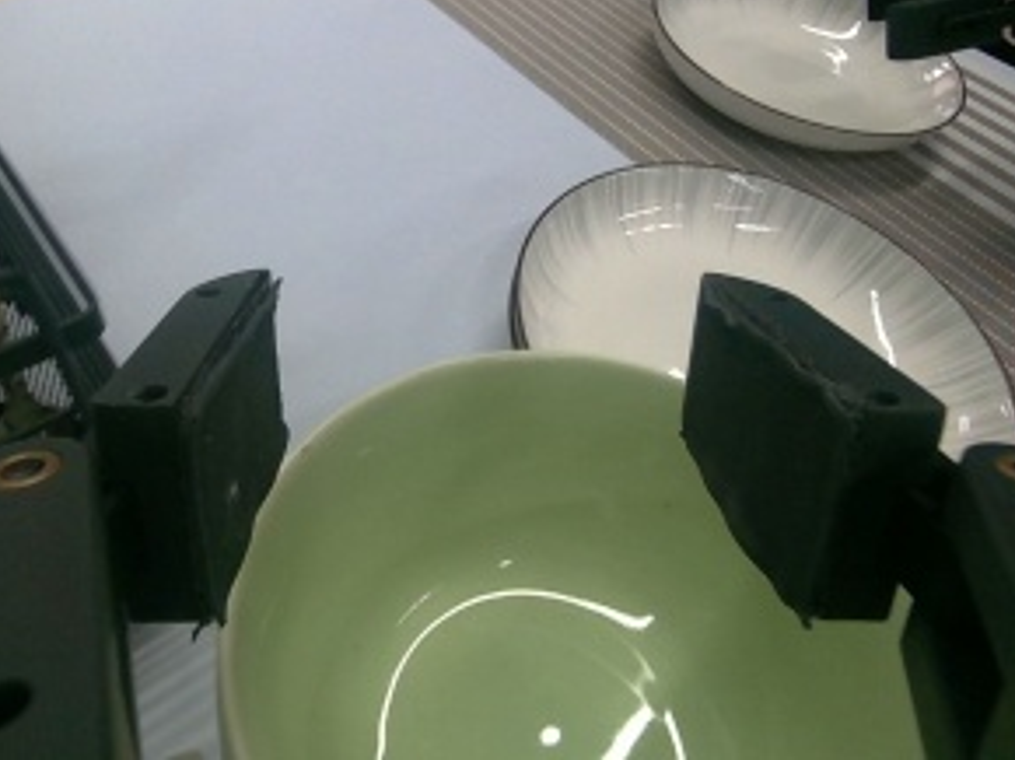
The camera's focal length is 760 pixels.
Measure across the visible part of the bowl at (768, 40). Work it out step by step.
Physical span ~ 17.4 cm
Edge pixels: (655, 7), (961, 109)
Span in the image = sqrt((961 - 655)**2 + (109 - 7)**2) = 323 px
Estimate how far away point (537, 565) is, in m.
0.201
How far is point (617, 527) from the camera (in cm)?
19.2
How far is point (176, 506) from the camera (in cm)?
7.6
